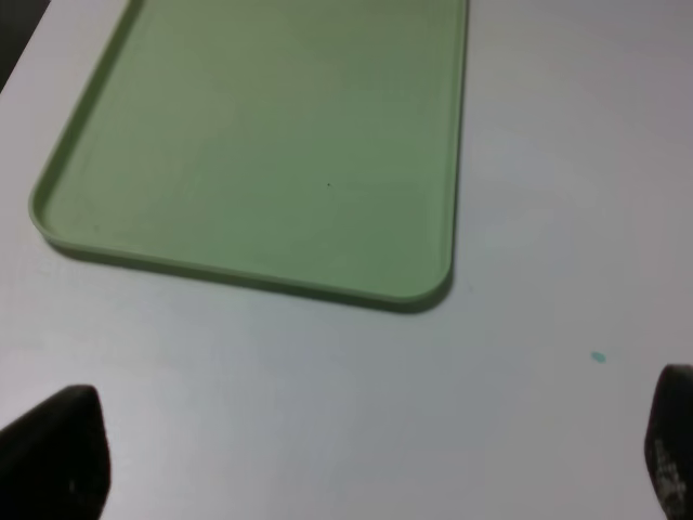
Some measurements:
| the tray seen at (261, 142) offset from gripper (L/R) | 6 centimeters left |
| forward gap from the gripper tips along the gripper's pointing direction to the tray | 36 centimeters |
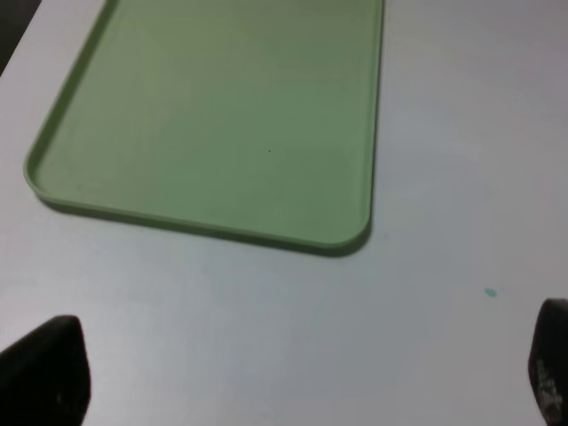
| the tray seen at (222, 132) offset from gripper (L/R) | 6 centimeters left |
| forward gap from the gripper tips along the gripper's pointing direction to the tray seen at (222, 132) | 34 centimeters |
